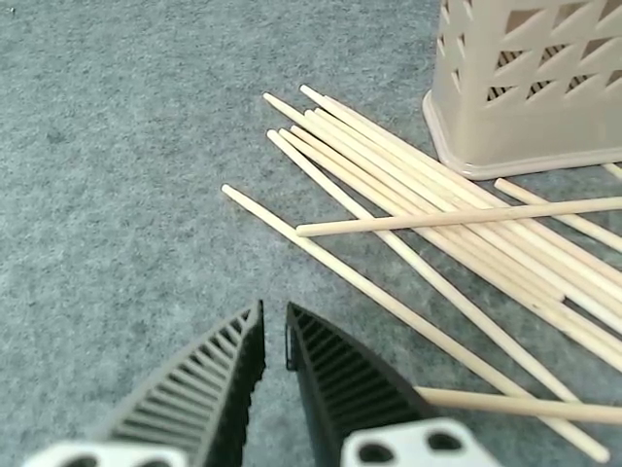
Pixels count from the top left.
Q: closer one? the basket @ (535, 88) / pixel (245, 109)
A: basket @ (535, 88)
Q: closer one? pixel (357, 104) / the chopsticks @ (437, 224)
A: chopsticks @ (437, 224)
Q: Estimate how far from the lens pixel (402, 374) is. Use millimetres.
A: 167
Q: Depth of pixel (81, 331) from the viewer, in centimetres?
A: 19.1
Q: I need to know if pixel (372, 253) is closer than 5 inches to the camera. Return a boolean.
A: False
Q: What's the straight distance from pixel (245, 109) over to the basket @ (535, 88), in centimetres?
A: 14.9
